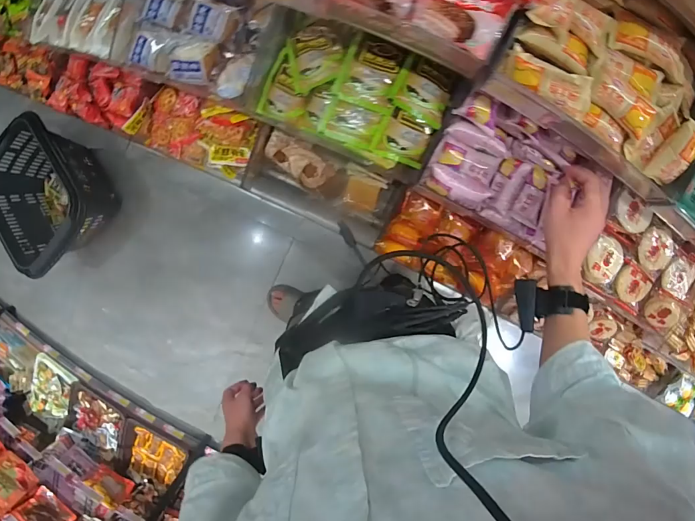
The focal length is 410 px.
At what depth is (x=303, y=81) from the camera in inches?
23.33

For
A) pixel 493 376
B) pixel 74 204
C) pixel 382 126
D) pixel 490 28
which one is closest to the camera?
pixel 490 28

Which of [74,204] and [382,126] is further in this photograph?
[74,204]

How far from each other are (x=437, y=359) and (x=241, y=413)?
35.1cm

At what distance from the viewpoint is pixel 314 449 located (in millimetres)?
325

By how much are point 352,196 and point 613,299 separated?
0.560 meters

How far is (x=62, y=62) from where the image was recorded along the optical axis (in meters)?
0.775

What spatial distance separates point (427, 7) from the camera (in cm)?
36.6

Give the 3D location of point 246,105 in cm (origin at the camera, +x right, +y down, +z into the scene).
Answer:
(-15.7, -24.5, 59.7)

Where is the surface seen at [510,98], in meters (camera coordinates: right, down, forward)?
(0.198, -0.195, 0.437)

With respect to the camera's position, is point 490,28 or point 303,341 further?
point 303,341

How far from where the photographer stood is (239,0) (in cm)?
55.8

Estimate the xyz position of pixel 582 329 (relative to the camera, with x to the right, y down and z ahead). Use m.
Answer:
(0.297, 0.085, 0.448)

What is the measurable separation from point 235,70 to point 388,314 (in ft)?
1.451

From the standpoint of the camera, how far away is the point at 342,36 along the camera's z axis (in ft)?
1.830

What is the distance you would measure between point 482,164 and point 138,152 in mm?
1340

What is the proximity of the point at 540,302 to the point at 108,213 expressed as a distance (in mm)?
1516

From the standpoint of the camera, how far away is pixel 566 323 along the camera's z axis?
17.84 inches

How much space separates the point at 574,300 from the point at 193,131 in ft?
2.500

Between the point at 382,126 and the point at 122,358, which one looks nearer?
the point at 382,126

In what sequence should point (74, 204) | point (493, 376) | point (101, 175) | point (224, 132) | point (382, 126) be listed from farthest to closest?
point (101, 175) > point (74, 204) > point (224, 132) > point (382, 126) > point (493, 376)

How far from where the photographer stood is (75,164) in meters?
1.177

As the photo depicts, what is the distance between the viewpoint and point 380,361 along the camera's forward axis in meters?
0.445
